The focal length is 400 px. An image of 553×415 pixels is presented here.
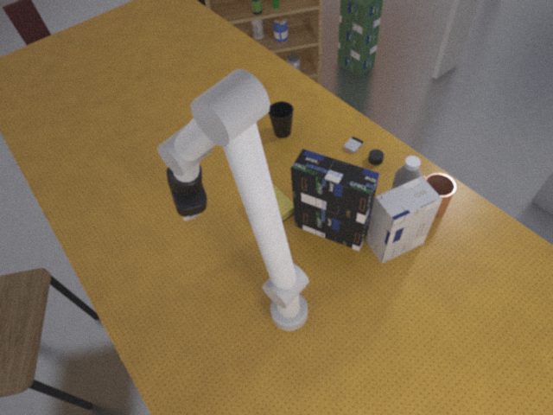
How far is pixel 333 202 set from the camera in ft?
2.640

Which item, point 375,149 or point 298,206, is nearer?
point 298,206

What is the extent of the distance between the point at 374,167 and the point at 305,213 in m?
0.271

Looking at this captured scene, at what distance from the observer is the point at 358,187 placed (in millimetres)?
744

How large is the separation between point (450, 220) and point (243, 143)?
667mm

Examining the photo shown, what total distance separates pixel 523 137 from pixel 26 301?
256.1 cm

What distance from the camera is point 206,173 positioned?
1075 millimetres

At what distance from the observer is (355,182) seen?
0.750 meters

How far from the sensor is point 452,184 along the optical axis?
2.945 feet

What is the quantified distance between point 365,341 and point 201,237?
437 millimetres

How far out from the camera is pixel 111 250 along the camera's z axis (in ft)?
3.141

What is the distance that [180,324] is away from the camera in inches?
32.98

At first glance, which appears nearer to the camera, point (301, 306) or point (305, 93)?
point (301, 306)

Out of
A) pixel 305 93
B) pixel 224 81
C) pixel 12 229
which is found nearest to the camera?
pixel 224 81

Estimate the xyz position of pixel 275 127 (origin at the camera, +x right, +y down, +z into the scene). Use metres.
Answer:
(-0.004, -0.218, 1.096)

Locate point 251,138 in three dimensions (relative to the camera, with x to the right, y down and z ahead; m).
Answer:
(-0.027, -0.076, 0.443)

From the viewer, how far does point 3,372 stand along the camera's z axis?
1286 mm
